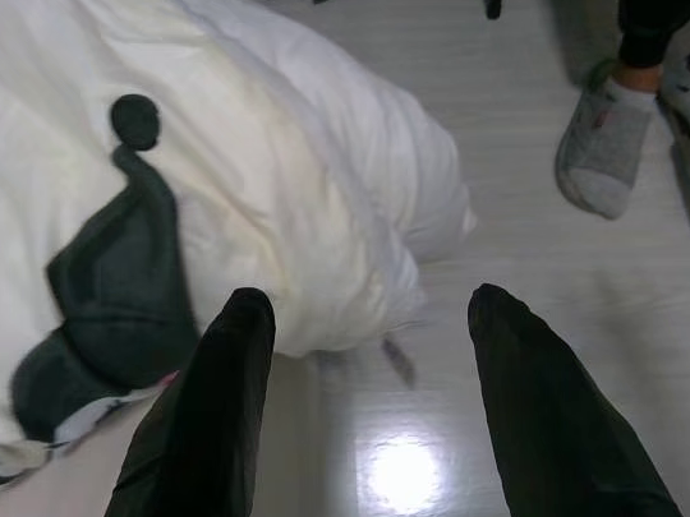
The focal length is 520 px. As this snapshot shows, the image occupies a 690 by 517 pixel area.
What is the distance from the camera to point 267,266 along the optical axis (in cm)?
19.8

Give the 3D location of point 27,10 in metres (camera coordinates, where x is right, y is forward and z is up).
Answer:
(-0.120, 0.191, 0.094)

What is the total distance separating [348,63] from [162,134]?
4.85 inches

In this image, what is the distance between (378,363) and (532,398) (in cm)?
65.3

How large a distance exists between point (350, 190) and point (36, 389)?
14.1 cm

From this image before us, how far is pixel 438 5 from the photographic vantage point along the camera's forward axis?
91.6 centimetres

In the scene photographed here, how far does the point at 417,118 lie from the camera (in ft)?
0.93

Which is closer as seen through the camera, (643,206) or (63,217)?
(63,217)

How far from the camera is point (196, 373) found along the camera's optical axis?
0.07m

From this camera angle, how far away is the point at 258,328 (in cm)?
9.4

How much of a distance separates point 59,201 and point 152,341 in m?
0.06

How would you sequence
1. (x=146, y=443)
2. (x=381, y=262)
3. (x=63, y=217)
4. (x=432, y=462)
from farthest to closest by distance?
(x=432, y=462) → (x=381, y=262) → (x=63, y=217) → (x=146, y=443)

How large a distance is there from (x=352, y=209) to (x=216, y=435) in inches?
6.30

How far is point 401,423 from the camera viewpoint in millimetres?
689

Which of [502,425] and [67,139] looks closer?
[502,425]

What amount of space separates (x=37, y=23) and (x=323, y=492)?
0.62 m

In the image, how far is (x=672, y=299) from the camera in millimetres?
742

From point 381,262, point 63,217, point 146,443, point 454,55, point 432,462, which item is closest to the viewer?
point 146,443

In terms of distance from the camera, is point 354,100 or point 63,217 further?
point 354,100

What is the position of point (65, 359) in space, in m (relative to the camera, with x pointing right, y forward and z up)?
(-0.100, 0.184, -0.036)

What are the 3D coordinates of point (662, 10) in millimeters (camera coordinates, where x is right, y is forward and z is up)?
(397, 653, 310)

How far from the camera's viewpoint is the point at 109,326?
7.16 inches

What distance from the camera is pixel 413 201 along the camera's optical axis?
282mm
